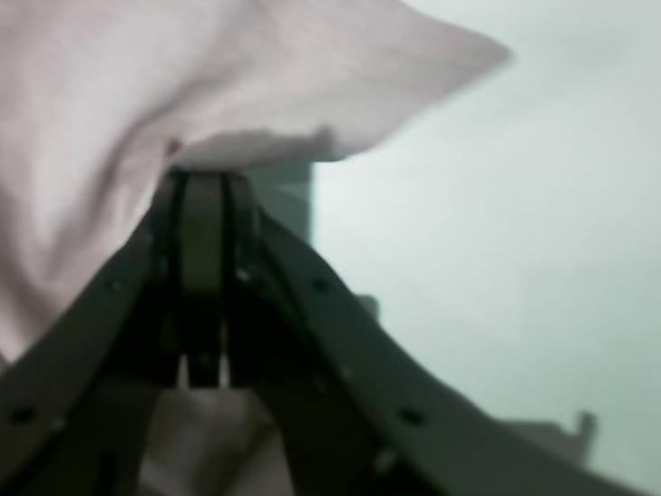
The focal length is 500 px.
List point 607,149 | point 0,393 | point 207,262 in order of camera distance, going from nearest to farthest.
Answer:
1. point 0,393
2. point 207,262
3. point 607,149

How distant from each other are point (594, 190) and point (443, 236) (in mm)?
36

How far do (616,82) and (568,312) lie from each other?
53mm

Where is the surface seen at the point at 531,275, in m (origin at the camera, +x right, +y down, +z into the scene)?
(0.046, 0.006, 0.127)

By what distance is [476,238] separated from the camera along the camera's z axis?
0.12 meters

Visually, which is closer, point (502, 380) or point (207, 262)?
point (207, 262)

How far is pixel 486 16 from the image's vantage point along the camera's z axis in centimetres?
11.6

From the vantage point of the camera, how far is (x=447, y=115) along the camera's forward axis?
118mm

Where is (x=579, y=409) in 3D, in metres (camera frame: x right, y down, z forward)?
(0.059, 0.039, 0.133)

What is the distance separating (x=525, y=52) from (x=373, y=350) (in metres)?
0.08

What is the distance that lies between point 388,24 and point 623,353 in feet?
0.32

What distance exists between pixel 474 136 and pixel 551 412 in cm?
7.0

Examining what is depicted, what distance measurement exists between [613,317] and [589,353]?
1.0 cm

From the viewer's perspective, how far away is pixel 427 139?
4.67 inches

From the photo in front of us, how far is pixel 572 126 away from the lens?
12.2 cm

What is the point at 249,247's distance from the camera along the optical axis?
91 millimetres

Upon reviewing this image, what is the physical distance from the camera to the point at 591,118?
0.401ft

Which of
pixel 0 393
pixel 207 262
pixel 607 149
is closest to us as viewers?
pixel 0 393

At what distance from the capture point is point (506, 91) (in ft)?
0.39

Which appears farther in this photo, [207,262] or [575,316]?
[575,316]

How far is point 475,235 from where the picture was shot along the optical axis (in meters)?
0.12

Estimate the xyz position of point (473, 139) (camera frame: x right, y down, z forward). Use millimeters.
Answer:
(32, -25, 120)
